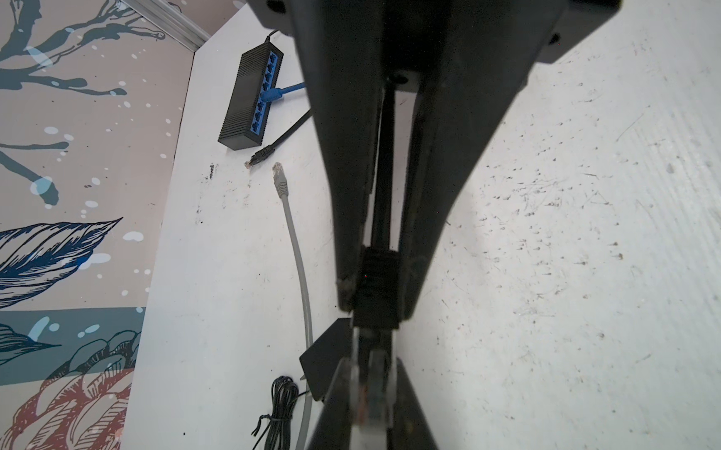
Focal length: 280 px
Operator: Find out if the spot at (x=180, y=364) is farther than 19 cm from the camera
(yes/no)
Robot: yes
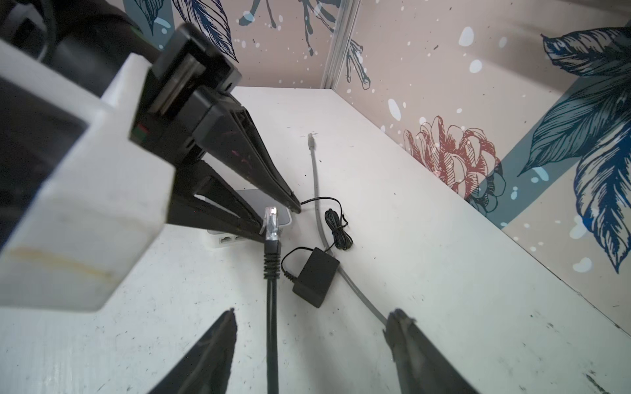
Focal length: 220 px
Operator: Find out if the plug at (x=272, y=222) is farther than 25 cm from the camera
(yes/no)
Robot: no
